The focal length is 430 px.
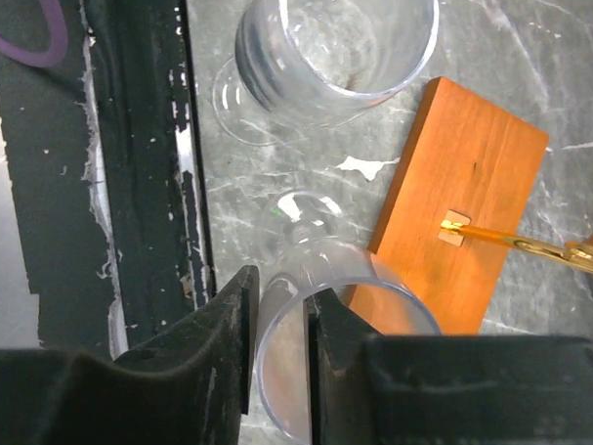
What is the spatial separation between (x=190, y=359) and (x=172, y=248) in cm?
24.4

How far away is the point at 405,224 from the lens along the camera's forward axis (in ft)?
1.096

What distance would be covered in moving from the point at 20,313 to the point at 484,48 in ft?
1.337

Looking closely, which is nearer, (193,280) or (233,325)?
(233,325)

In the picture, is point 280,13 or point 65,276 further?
point 65,276

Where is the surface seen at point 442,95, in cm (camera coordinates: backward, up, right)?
(-32.9, 9.9, 11.3)

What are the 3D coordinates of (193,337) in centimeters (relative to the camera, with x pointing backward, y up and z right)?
(-8.3, -2.3, -2.0)

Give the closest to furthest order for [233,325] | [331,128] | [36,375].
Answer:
1. [36,375]
2. [233,325]
3. [331,128]

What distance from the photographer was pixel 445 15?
343mm

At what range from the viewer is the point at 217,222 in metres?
0.312

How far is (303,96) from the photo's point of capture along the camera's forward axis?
0.154 m

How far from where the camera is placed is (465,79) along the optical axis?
0.355 m

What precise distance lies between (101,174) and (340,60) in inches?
7.18

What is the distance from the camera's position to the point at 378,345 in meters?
0.039

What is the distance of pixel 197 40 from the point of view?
293mm

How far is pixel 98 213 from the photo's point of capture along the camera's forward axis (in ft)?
0.932

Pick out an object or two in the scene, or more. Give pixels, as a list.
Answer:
- clear wine glass (336, 285)
